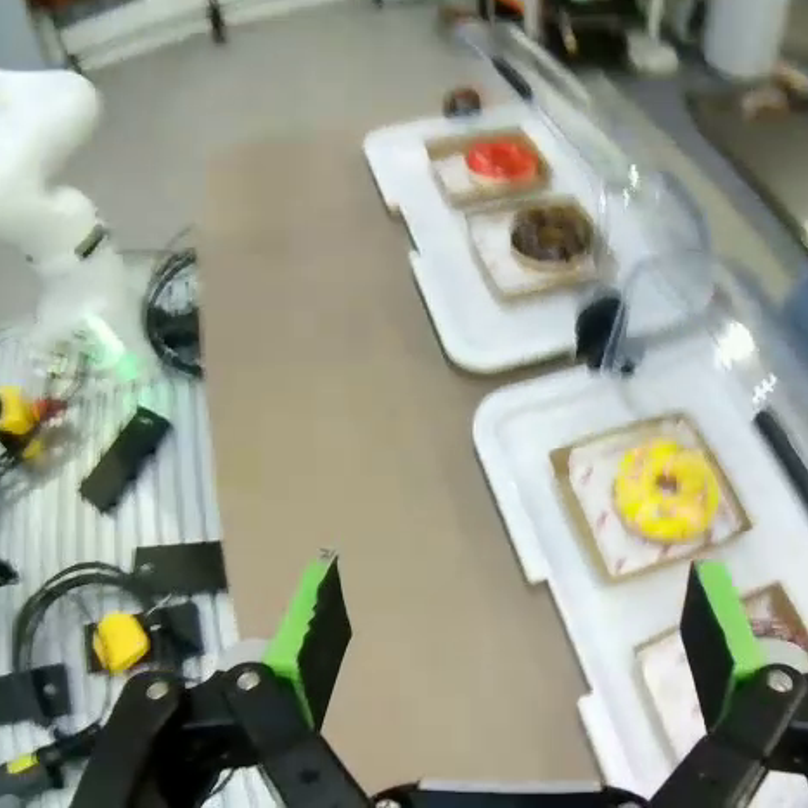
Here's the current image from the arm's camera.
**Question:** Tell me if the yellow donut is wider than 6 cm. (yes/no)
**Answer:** Yes.

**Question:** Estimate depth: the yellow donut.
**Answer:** About 51.8 cm.

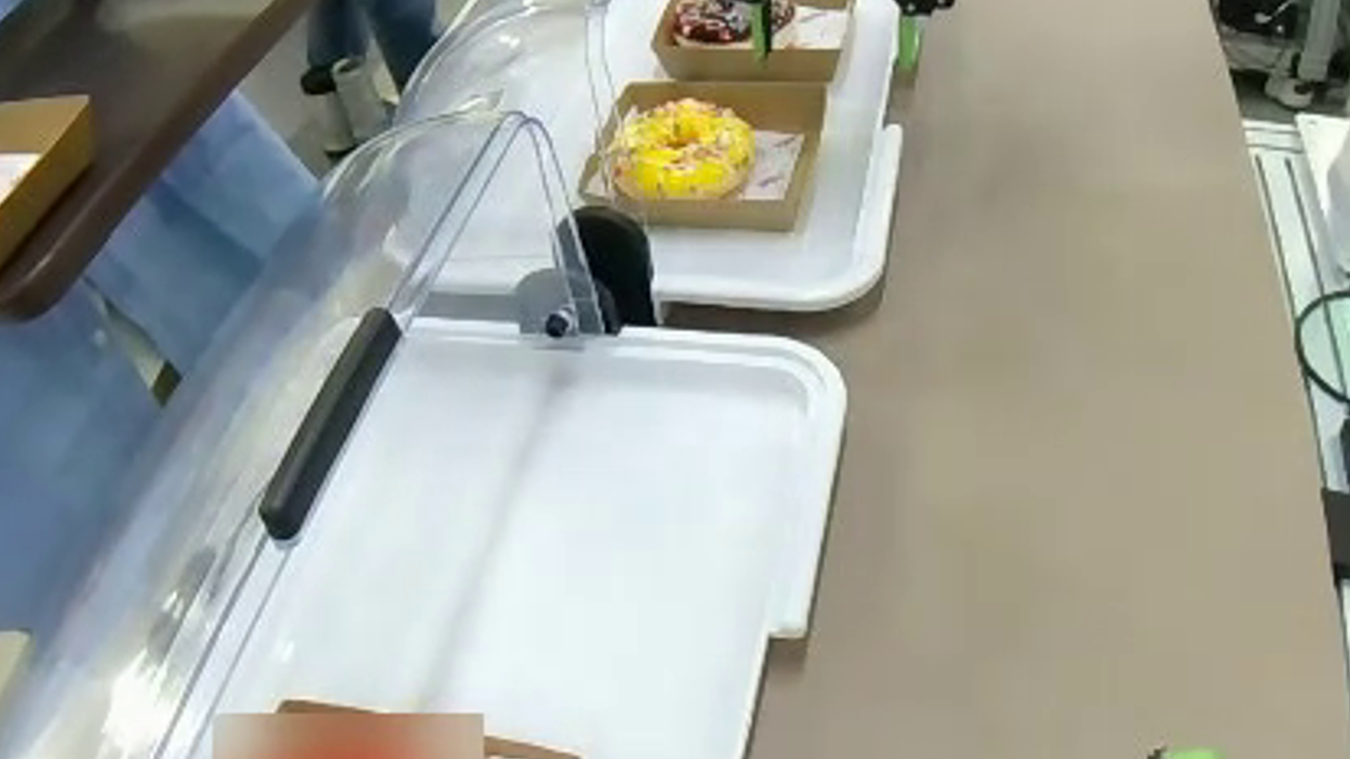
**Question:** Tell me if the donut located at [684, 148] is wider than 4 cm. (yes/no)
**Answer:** Yes.

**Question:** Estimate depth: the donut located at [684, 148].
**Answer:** About 73.1 cm.

